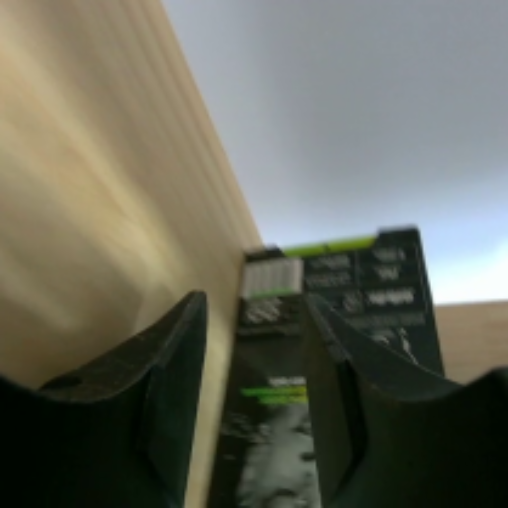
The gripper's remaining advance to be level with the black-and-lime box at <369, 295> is 0.03 m.
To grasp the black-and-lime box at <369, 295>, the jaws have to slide right.
